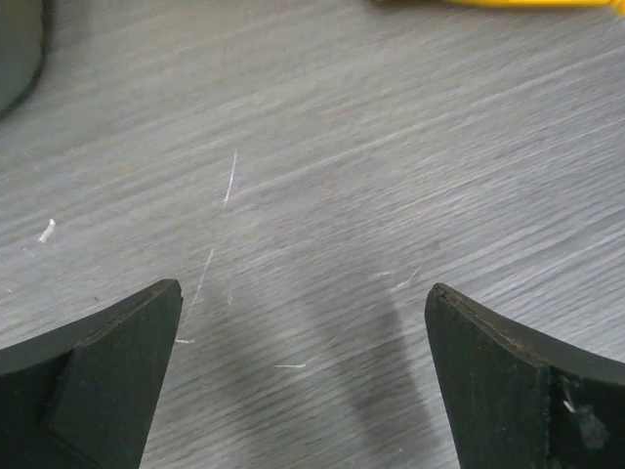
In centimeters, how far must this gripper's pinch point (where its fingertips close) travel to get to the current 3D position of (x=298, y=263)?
4.5

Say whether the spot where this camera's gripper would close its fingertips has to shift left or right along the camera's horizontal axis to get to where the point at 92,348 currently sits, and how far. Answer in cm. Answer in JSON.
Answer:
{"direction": "left", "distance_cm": 4.3}

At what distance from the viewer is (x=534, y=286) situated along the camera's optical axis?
187 mm

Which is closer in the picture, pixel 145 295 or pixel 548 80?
pixel 145 295

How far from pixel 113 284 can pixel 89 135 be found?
8.4cm

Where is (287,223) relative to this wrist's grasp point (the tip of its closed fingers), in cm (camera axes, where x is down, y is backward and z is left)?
(-2.5, -5.1, 0.7)

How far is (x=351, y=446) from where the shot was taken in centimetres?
16.6

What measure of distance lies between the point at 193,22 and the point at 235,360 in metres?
0.192

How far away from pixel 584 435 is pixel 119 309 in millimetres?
106

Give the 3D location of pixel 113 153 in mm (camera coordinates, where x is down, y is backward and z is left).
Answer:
(-41, -216, 102)

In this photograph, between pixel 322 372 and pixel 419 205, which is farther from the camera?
pixel 419 205

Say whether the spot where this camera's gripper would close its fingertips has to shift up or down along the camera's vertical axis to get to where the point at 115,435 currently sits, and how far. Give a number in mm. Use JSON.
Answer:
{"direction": "down", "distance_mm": 29}

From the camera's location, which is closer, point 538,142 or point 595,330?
point 595,330

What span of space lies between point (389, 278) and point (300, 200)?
0.056 m

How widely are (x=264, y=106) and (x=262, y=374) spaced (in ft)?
0.445

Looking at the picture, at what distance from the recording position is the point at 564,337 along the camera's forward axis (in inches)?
7.05

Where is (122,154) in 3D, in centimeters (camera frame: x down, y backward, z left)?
(-4.1, -21.6, 9.7)

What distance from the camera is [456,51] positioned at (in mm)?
234

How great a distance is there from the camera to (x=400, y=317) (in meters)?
0.184

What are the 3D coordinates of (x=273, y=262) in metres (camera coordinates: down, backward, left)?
(0.013, -0.194, 0.018)

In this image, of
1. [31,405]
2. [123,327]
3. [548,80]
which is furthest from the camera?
[548,80]

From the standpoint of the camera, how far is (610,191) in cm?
20.3

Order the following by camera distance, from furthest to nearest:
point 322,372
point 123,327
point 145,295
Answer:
point 322,372 → point 145,295 → point 123,327

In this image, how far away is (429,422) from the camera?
169mm

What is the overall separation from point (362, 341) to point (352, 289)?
0.023m

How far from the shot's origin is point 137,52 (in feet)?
0.784

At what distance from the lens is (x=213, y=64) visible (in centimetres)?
23.5
